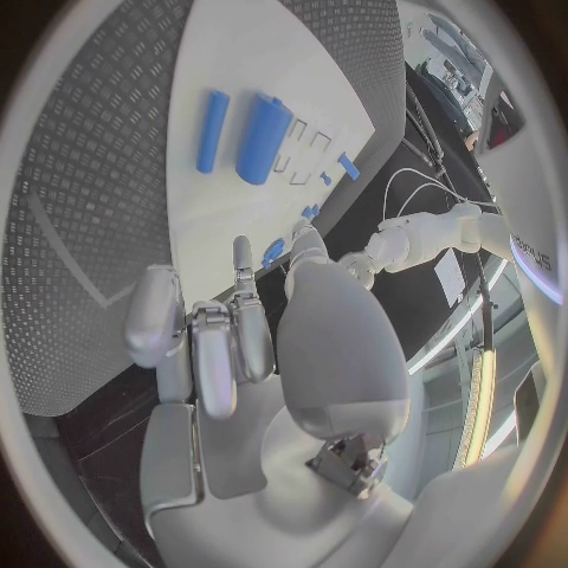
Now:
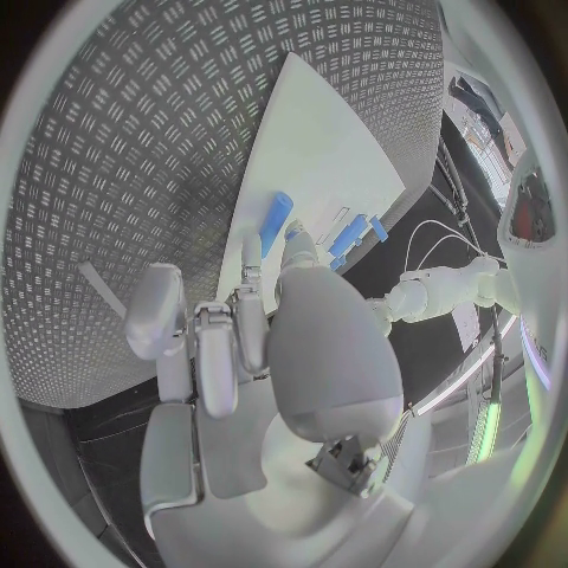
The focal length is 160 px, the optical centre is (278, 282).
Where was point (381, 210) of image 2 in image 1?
[352, 149]
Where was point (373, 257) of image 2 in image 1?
[350, 215]
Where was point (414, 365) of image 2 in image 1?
[401, 320]
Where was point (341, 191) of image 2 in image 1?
[298, 106]
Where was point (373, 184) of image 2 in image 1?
[336, 108]
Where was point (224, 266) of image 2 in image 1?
[173, 196]
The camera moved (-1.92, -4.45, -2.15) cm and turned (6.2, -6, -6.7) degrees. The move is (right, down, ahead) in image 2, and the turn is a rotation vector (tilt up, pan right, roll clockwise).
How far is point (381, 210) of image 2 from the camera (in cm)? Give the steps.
Same point in image 1: (352, 149)
Lens distortion: too large to triangulate
Depth ~ 29.0 cm
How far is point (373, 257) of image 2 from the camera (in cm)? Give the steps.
Same point in image 1: (350, 215)
Lens distortion: too large to triangulate
Depth ~ 78.8 cm
